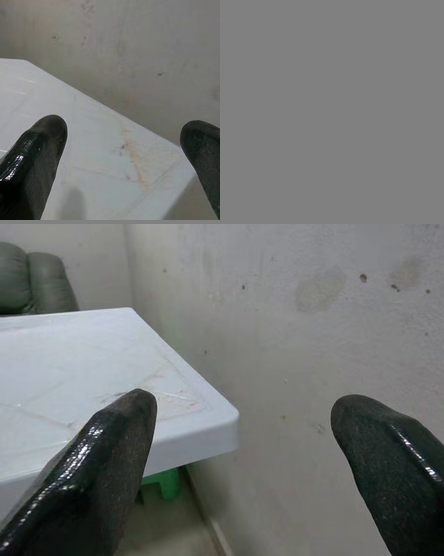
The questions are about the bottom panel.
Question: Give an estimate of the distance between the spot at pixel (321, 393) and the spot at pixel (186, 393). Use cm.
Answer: 17.1 cm

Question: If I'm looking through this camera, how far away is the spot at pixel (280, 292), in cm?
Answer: 39.0 cm

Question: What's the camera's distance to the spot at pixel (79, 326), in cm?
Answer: 76.5 cm

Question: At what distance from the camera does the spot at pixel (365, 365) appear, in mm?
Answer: 282 mm

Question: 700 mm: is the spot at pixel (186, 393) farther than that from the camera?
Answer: no

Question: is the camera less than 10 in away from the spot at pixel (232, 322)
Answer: no

